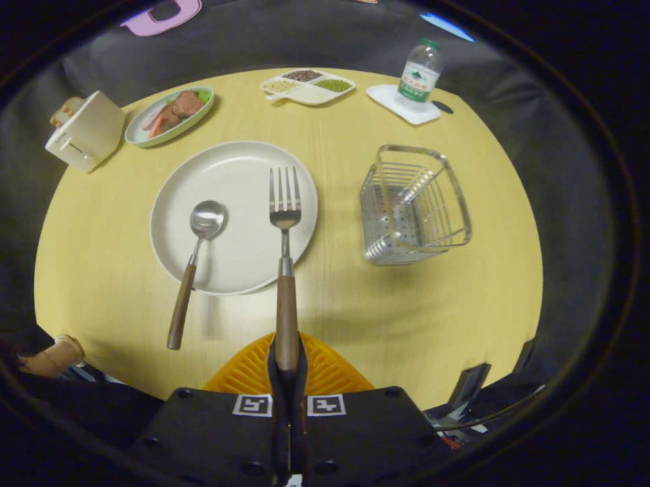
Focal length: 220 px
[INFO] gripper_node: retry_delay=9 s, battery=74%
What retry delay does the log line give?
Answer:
The log line gives a retry delay of 9 s.
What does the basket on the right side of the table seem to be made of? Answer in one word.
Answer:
Metal
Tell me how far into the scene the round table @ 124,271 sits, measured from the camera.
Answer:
Depth: 21.1 cm.
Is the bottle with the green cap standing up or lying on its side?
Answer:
Standing upright
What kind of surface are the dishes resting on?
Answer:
They are on a light yellow, wood-look table.
